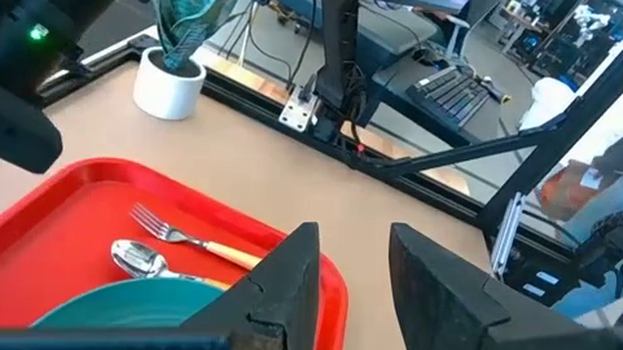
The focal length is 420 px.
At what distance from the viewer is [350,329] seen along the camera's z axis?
0.54 metres

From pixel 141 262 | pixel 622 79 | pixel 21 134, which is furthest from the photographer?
pixel 622 79

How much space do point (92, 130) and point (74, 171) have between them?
13.9 cm

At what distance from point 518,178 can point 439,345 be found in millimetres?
816

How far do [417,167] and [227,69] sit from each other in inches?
19.37

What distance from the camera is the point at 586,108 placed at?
66.4 centimetres

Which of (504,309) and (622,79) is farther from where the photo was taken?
(622,79)

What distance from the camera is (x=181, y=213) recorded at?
1.840 ft

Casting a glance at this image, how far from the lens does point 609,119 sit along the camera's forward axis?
71.2 cm

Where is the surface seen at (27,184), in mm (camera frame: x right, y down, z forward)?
(-338, 11, 501)

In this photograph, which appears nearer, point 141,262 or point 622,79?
point 141,262

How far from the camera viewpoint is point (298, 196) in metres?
0.72

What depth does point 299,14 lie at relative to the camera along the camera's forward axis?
54.84 inches

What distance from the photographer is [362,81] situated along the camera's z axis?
27.17 inches

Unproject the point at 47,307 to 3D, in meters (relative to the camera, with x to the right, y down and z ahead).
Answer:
(-0.247, 0.124, 0.394)

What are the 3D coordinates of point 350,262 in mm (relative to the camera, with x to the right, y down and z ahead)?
(59, 133, 640)

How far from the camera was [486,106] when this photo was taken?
4.421ft

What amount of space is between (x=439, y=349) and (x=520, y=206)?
32.87 inches

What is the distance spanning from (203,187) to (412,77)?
0.88 meters

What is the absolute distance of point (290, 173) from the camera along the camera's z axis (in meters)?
0.76

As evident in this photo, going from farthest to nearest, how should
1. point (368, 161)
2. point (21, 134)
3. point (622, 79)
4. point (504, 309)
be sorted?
point (368, 161), point (622, 79), point (21, 134), point (504, 309)

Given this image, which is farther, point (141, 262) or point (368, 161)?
point (368, 161)

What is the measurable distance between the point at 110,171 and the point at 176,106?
21.1cm
